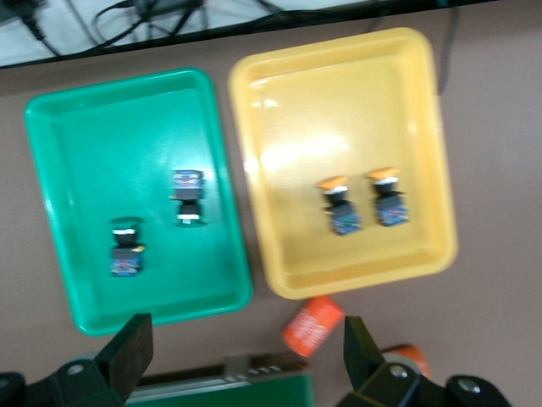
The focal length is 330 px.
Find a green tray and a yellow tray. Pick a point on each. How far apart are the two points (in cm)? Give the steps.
Green tray: at (69, 170), depth: about 46.2 cm
Yellow tray: at (423, 102), depth: about 44.2 cm
Difference in the image plane: about 50.3 cm
Depth difference = 46.2 - 44.2 = 2.0 cm
Total distance = sqrt(difference in the image plane^2 + depth difference^2) = sqrt(50.3^2 + 2.0^2) = 50.3 cm
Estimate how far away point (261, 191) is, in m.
0.447
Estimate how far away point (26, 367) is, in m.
0.483
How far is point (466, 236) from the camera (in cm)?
47.9
